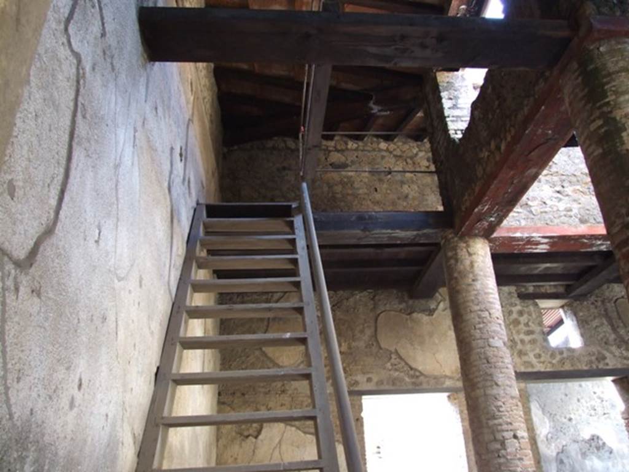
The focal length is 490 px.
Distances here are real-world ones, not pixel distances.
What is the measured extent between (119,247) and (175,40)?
1.40 meters

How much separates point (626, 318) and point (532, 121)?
5.36m

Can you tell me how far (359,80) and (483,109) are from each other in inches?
111

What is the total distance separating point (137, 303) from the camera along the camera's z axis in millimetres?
2619

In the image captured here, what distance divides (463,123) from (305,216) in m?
2.65

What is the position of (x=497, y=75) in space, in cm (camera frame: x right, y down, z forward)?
(166, -146, 445)

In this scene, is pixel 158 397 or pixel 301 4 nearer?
pixel 158 397

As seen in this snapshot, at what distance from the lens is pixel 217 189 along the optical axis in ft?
21.6

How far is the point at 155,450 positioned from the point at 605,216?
290 centimetres

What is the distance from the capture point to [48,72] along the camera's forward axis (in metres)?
1.61

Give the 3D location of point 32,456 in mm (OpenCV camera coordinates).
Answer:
(-848, 662, 1473)

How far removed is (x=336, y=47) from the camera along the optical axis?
10.2 ft

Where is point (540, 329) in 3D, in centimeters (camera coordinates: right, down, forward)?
(344, 142, 744)

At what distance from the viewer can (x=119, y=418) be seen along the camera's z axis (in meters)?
2.26

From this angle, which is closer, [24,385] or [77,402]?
[24,385]

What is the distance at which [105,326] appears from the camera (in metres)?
2.13

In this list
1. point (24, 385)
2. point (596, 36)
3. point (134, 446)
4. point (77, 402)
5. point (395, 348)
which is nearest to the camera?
point (24, 385)

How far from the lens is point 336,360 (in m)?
2.02

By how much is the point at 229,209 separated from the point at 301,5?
258 centimetres

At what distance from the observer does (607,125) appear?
290 centimetres

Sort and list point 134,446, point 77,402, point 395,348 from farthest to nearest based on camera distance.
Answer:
1. point 395,348
2. point 134,446
3. point 77,402

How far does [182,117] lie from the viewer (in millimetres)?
4133

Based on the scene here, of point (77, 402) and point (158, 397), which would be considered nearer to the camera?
point (77, 402)
